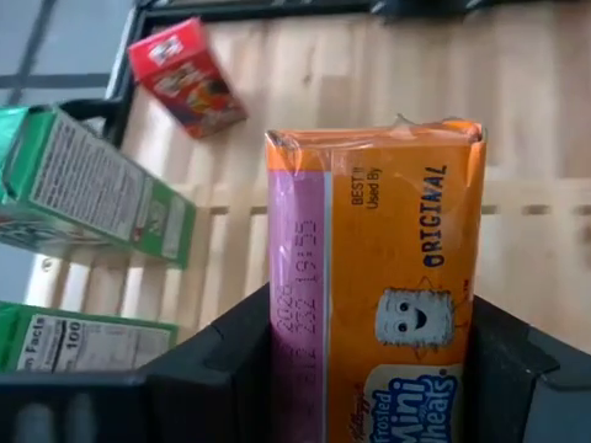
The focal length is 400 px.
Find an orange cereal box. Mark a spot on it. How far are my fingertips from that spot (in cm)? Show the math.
Where the fingertips would meet: pixel (363, 294), depth ≈ 11.0 cm
Orange cereal box: pixel (373, 246), depth ≈ 6.8 cm
Forward = object depth − fingertip depth = 6.8 − 11.0 = -4.2 cm
Right of the fingertips ≈ -0.2 cm
Down from the fingertips ≈ -1.5 cm
Straight-line distance = √(forward² + right² + down²) = √((-4.2)² + (-0.2)² + (-1.5)²) = 4.5 cm
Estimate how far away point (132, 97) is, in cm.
51.0
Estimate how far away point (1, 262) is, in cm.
146.1
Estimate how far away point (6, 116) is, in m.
0.142
